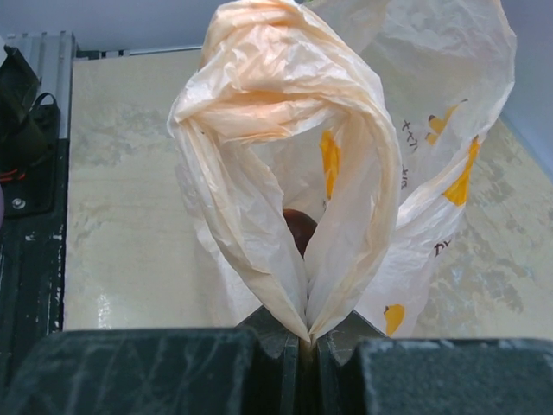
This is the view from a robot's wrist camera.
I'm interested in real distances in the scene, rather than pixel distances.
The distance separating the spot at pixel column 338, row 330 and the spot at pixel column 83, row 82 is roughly 69.5 cm.
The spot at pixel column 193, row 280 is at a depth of 45.4 cm.
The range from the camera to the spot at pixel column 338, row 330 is 8.5 cm.
